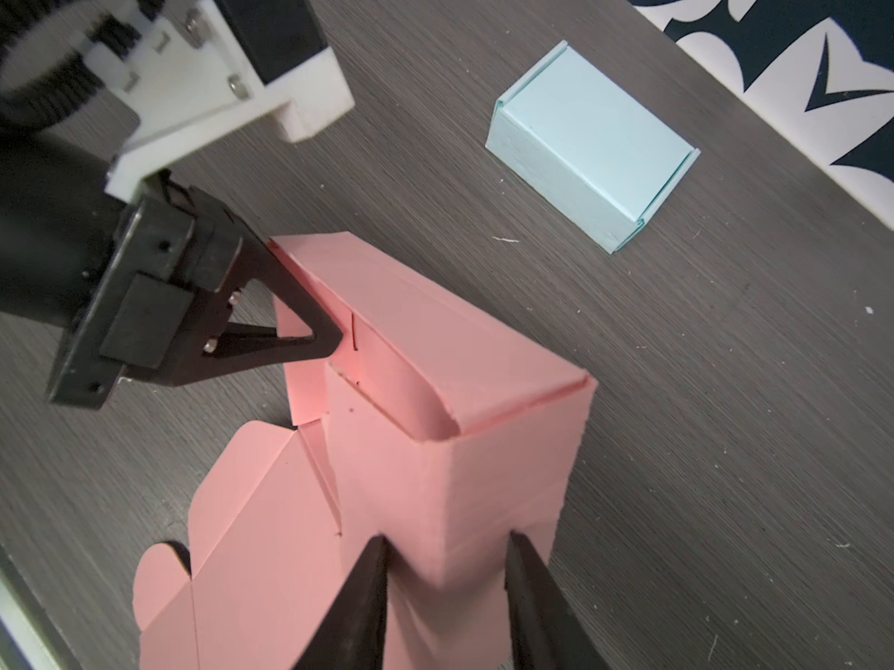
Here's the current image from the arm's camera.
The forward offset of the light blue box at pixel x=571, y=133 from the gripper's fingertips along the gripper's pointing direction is 28.7 centimetres.
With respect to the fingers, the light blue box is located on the right.
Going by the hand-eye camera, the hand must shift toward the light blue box up.
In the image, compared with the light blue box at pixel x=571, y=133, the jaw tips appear lower.
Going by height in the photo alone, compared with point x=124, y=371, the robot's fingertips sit lower.
